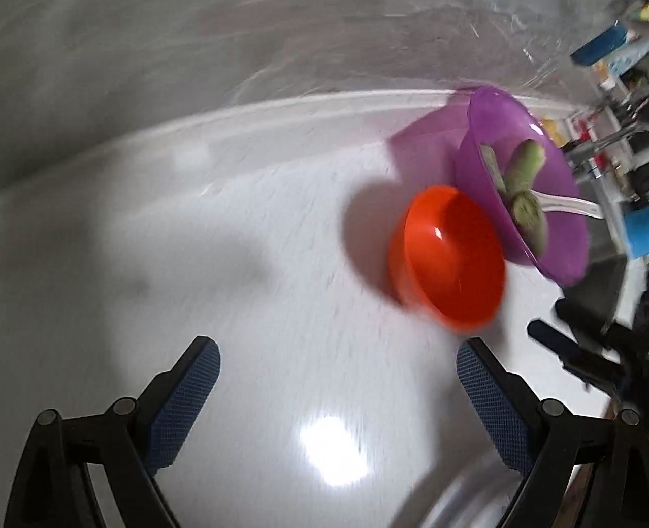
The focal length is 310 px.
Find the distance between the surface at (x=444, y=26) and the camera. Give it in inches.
Maybe 6.2 in.
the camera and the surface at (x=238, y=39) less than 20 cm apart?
Yes
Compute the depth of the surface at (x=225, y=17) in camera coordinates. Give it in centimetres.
Close to 9.8 cm.
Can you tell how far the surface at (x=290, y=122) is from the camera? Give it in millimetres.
Looks like 202 mm.
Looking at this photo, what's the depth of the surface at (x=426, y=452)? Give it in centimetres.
Looks like 24.6 cm.
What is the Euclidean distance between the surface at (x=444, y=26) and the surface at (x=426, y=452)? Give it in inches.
Estimated: 14.0 in.
